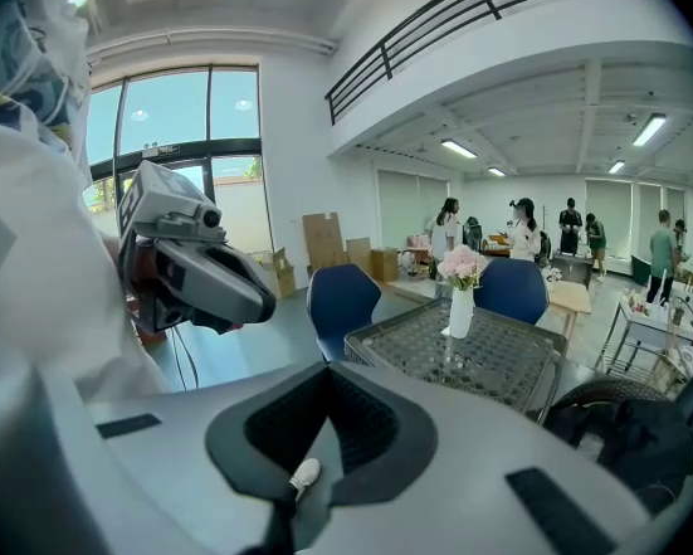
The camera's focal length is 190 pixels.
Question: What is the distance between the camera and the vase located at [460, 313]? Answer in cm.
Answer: The vase located at [460, 313] sits about 58.3 cm away.

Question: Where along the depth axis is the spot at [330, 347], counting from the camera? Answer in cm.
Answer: Around 103.4 cm.

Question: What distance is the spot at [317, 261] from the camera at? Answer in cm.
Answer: Close to 332.7 cm.

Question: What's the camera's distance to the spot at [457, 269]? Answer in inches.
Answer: 20.7 in.

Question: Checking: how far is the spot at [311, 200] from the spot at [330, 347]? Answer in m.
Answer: That's roughly 2.936 m.

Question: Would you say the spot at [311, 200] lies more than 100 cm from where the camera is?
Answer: yep

